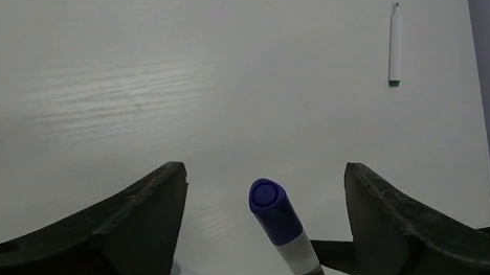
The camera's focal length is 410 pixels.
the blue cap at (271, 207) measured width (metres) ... 0.013
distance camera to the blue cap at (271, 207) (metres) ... 0.138
